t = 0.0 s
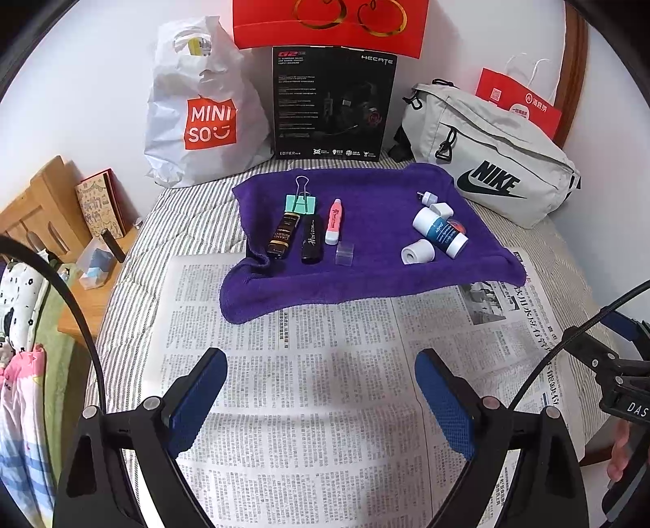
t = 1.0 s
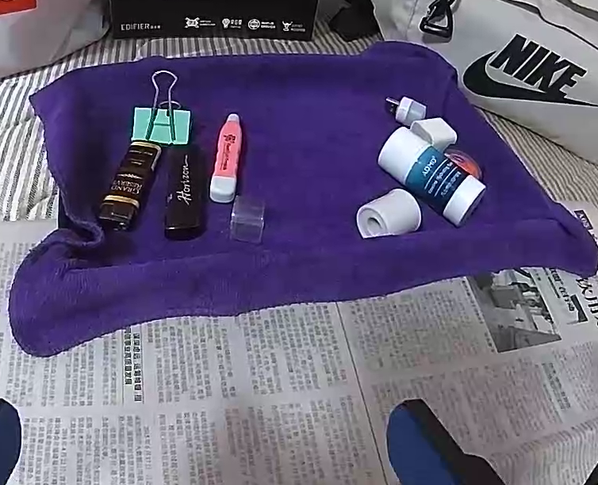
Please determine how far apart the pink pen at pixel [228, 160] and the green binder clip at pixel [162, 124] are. 2.4 in
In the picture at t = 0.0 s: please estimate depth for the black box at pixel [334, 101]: 13.9 in
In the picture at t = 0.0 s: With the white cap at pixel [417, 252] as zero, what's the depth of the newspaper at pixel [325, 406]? -2.9 in
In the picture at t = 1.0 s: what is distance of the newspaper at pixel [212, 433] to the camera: 8.6 in
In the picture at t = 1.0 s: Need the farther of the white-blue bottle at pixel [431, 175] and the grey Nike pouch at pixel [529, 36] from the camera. The grey Nike pouch
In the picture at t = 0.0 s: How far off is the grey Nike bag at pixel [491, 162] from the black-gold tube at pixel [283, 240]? 15.2 in
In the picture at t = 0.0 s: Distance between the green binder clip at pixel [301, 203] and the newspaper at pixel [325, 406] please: 10.2 in
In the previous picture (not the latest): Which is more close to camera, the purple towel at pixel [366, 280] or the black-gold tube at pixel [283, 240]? The purple towel
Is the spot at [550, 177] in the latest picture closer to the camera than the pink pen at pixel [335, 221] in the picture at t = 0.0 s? No
